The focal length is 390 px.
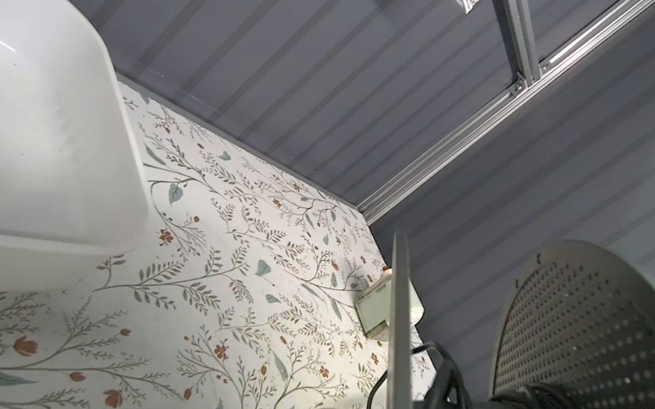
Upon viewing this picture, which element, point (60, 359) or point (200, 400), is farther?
point (200, 400)

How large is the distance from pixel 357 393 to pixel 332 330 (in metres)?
0.082

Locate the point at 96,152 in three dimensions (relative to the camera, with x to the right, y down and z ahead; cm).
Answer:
(-17.2, -3.5, 34.7)

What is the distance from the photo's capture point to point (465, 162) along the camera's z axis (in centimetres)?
84.3

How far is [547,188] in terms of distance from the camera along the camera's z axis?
0.720m

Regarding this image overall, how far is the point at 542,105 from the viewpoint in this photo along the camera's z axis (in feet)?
2.536

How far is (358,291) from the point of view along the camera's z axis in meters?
0.640

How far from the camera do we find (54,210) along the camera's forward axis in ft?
1.070

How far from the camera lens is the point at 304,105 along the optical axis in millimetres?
665

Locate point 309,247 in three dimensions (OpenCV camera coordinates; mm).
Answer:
(-22, 62, 603)

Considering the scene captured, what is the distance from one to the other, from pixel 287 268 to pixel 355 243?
0.828 feet

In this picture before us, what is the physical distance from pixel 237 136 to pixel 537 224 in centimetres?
56.4

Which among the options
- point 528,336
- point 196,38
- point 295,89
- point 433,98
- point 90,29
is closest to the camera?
point 528,336

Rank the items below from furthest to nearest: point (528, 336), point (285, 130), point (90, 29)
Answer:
point (285, 130) → point (90, 29) → point (528, 336)

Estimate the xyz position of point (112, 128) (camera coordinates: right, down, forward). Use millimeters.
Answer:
(-160, -53, 346)

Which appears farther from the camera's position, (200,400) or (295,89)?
(295,89)

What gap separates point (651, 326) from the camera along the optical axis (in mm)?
82

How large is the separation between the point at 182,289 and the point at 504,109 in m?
0.711

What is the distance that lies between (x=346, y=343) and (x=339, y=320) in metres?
0.032

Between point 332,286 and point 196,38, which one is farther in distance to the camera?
point 332,286

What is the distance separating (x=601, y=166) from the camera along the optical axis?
0.670 m

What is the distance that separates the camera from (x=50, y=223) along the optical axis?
1.043 ft

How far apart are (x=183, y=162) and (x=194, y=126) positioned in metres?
0.081
